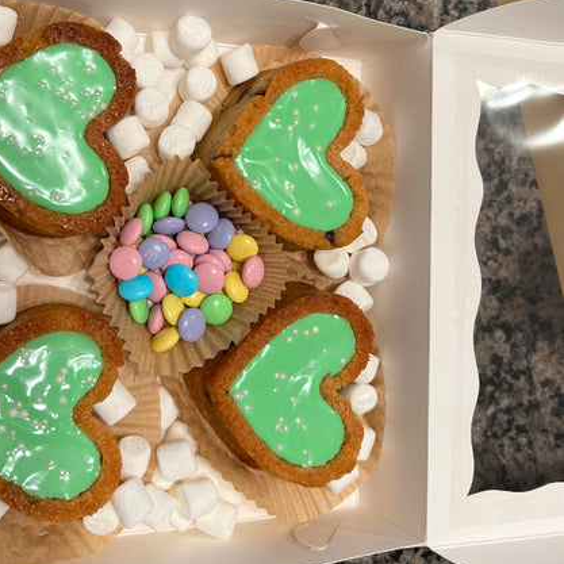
Range to the green icing at <45, 126> in cm? No need to be exact. Leave out the unit.
Answer: 49
